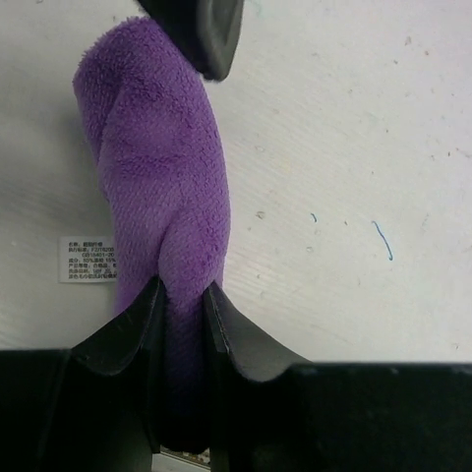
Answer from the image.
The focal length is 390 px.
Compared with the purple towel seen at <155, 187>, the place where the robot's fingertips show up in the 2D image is lower.
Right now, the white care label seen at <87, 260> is 51 millimeters from the gripper tips.
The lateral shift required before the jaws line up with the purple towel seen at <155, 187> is 9 millimeters to the left.
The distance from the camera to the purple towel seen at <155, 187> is 130 millimeters.
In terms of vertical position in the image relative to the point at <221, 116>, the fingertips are further down.
